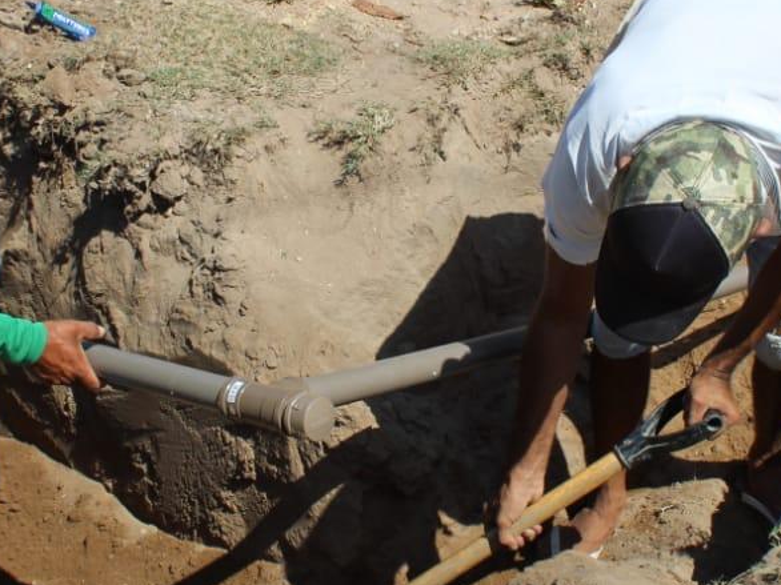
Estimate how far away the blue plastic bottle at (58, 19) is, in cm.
428.5
